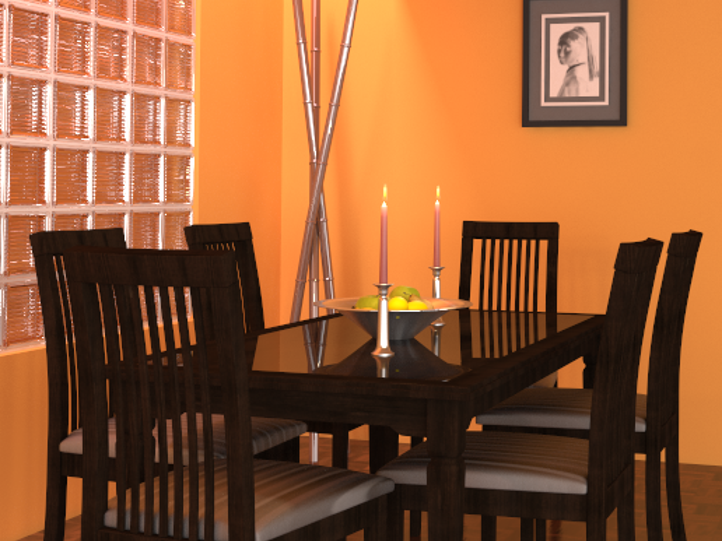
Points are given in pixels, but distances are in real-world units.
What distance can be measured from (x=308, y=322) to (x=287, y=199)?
1.64 metres

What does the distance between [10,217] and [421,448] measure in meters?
1.41

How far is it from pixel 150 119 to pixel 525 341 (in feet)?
5.46

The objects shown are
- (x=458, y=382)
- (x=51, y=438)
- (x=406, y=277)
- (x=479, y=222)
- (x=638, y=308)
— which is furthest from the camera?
(x=406, y=277)

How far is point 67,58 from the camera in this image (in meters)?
3.39

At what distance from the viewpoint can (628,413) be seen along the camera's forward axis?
2.33 metres

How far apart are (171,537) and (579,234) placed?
2508mm

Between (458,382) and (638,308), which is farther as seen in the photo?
(638,308)

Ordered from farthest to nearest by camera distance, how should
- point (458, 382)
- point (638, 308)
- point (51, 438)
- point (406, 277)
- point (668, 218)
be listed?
point (406, 277), point (668, 218), point (51, 438), point (638, 308), point (458, 382)

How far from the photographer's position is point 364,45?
4.40m

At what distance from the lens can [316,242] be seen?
4.21 m

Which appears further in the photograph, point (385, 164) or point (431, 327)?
point (385, 164)

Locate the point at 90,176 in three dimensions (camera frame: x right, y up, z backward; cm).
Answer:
(-74, 26, -351)

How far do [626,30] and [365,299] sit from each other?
1.86 meters

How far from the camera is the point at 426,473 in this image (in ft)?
7.17

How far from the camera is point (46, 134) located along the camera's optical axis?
3326 millimetres

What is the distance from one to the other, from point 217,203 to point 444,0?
1053 millimetres

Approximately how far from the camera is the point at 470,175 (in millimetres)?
4272

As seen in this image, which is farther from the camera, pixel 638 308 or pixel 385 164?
pixel 385 164

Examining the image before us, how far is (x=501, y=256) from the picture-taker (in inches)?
139

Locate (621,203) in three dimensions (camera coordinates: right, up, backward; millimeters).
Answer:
(868, 221, -4071)

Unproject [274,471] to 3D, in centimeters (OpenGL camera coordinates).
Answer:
(-14, -33, -211)

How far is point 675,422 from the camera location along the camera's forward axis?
2849mm
